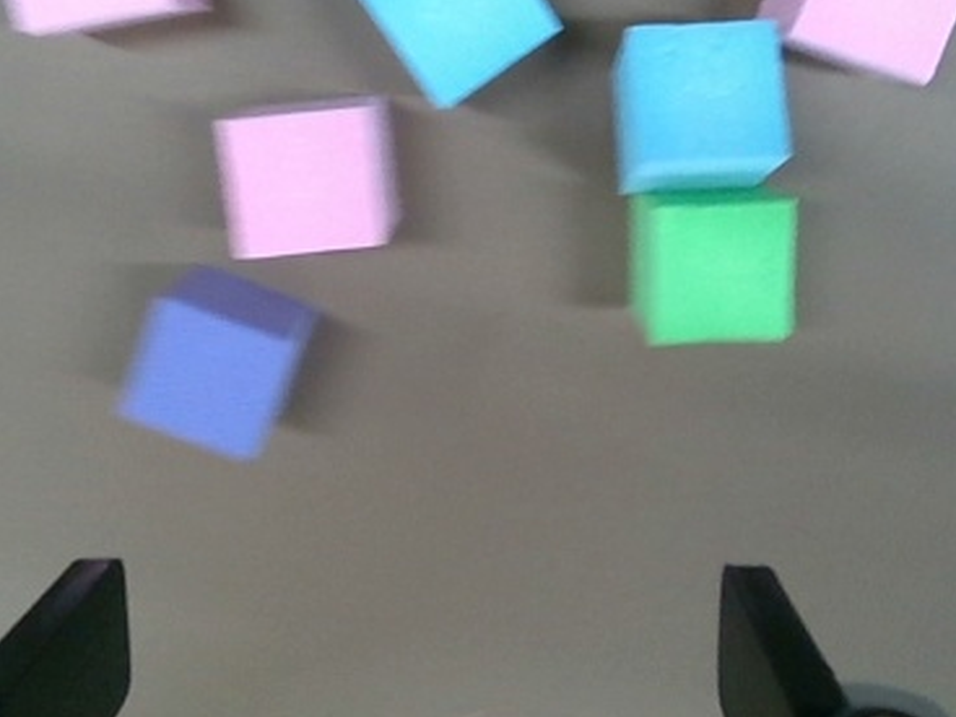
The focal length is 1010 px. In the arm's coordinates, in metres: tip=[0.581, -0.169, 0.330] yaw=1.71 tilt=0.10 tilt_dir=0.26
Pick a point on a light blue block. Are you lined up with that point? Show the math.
Light blue block: pixel (700, 87)
Where the gripper would land: (456, 240)
Gap right in the picture: about 0.103 m
Gap up in the picture: about 0.075 m
Picture right, in the arm's axes = (cos(yaw), sin(yaw)) = (cos(1.71), sin(1.71)) = (-0.139, 0.990)
Picture up, in the arm's axes = (-sin(yaw), cos(yaw)) = (-0.990, -0.139)
Move = gap right * picture right + gap up * picture up = 0.103 * (-0.139, 0.990) + 0.075 * (-0.990, -0.139) = (-0.089, 0.092) m
Target = tip + move = (0.581, -0.169) + (-0.089, 0.092) = (0.492, -0.077) m
Length of the move = sqrt((-0.089)^2 + 0.092^2) = 0.128 m
Lined up (within 0.02 m)? 0.128 >= 0.02, so no
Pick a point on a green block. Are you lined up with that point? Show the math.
Green block: pixel (713, 255)
Where the gripper would land: (456, 240)
Gap right in the picture: about 0.111 m
Gap up in the picture: about 0.004 m
Picture right, in the arm's axes = (cos(yaw), sin(yaw)) = (cos(1.71), sin(1.71)) = (-0.139, 0.990)
Picture up, in the arm's axes = (-sin(yaw), cos(yaw)) = (-0.990, -0.139)
Move = gap right * picture right + gap up * picture up = 0.111 * (-0.139, 0.990) + 0.004 * (-0.990, -0.139) = (-0.019, 0.109) m
Target = tip + move = (0.581, -0.169) + (-0.019, 0.109) = (0.562, -0.060) m
Length of the move = sqrt((-0.019)^2 + 0.109^2) = 0.111 m
Lined up (within 0.02 m)? 0.111 >= 0.02, so no
